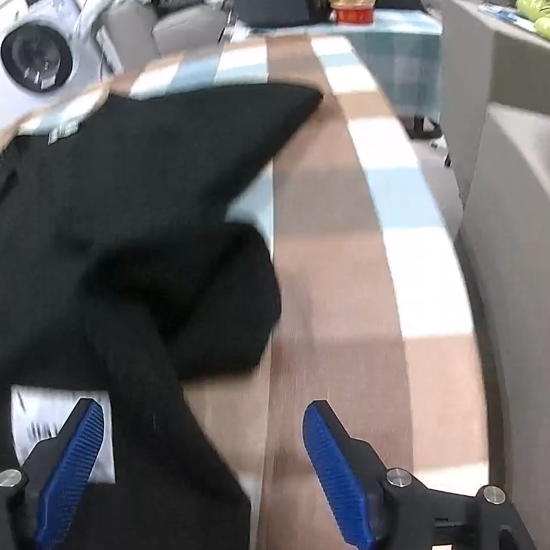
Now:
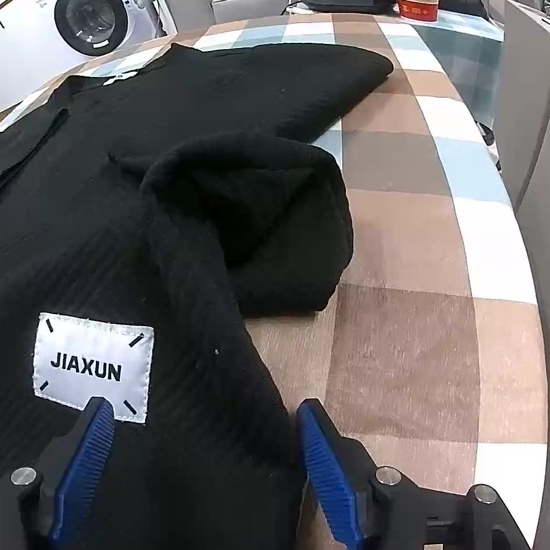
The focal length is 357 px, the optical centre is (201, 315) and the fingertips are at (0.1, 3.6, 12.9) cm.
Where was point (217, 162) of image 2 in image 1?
[143, 242]
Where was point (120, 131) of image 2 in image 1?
[65, 197]
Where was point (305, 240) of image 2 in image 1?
[234, 306]
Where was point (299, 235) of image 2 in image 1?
[229, 302]
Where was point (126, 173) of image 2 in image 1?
[73, 246]
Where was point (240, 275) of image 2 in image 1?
[176, 343]
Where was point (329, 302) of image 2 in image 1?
[263, 357]
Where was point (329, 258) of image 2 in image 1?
[257, 319]
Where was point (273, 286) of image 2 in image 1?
[207, 350]
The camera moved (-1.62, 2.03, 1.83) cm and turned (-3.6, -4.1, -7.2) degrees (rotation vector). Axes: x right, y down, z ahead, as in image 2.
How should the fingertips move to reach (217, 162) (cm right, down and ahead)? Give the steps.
Same point in image 1: (143, 242)
Lens distortion: too large to triangulate
Depth by eye ≈ 15.1 cm
Right of the camera ≈ 0.8 cm
Down from the camera ≈ -6.9 cm
From the fingertips = (right, down, depth) - fingertips = (0.8, -6.9, 15.1) - (0.1, 3.6, 12.9) = (0.7, -10.5, 2.2) cm
If I closed now, would that point be between the fingertips? no
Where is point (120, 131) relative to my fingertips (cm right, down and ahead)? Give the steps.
Same point in image 1: (65, 197)
Lens distortion: too large to triangulate
Depth by eye ≈ 28.5 cm
Right of the camera ≈ -7.3 cm
Down from the camera ≈ -16.6 cm
From the fingertips = (right, down, depth) - fingertips = (-7.3, -16.6, 28.5) - (0.1, 3.6, 12.9) = (-7.4, -20.2, 15.6) cm
If I closed now, would that point be between the fingertips? no
